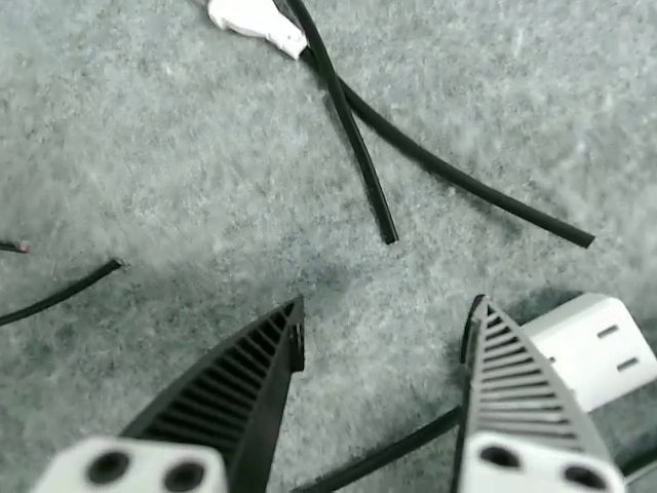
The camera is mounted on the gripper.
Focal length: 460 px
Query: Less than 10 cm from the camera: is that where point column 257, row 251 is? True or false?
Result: false
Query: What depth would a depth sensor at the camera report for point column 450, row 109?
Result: 17.6 cm
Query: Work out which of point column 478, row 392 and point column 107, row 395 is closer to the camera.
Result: point column 478, row 392
